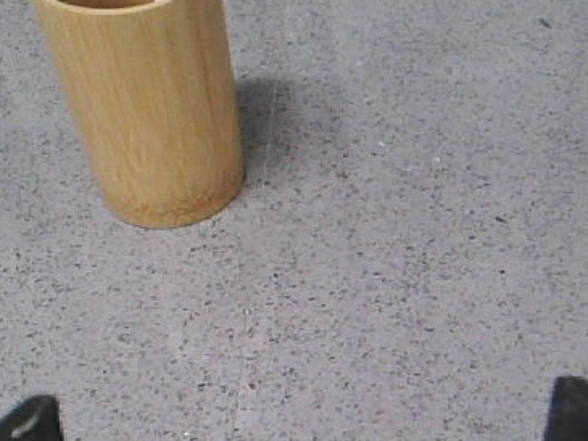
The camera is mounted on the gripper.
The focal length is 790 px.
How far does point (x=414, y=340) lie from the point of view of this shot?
13.8 in
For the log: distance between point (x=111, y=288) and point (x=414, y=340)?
5.7 in
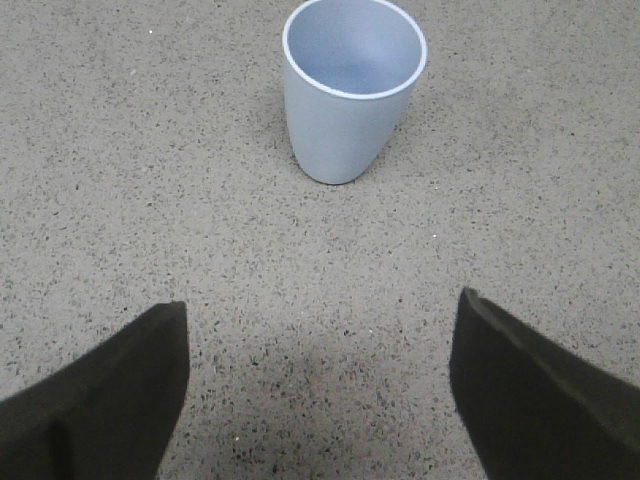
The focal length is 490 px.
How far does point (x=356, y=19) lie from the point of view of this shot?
11.6 in
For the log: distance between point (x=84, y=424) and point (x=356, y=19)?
10.8 in
